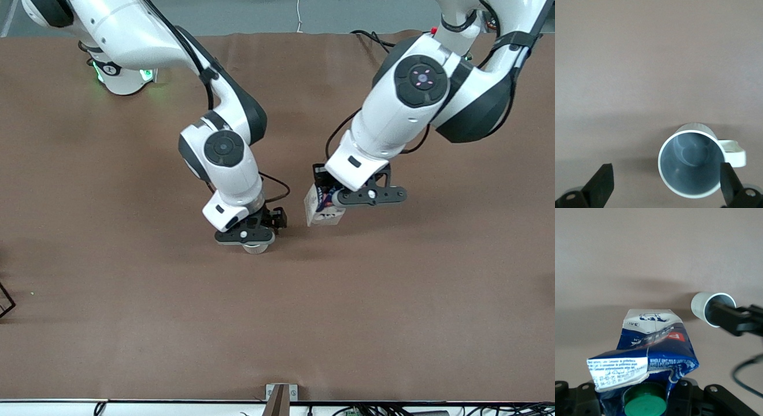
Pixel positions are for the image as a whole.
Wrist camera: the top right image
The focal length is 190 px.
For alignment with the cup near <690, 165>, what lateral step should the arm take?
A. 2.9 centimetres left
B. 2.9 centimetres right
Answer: B
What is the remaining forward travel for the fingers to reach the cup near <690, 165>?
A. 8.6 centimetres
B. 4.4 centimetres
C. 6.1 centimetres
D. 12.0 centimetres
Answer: D
